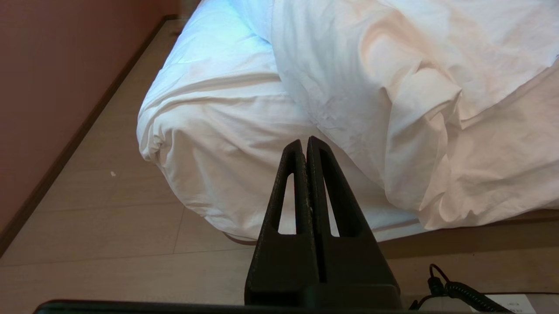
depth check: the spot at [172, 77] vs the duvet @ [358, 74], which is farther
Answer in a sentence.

Of the two, the spot at [172, 77] and the duvet @ [358, 74], the farther is the spot at [172, 77].

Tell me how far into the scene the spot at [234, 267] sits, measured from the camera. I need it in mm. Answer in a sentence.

From where the picture was taken, the spot at [234, 267] is about 814 mm away.

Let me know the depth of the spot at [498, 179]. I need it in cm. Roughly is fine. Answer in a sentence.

In this image, the depth of the spot at [498, 179] is roughly 36 cm.

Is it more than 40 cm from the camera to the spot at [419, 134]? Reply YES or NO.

NO

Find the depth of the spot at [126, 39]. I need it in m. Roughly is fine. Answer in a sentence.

From the lens, the spot at [126, 39] is about 1.66 m away.

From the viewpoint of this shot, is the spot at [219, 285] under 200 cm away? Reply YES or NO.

YES

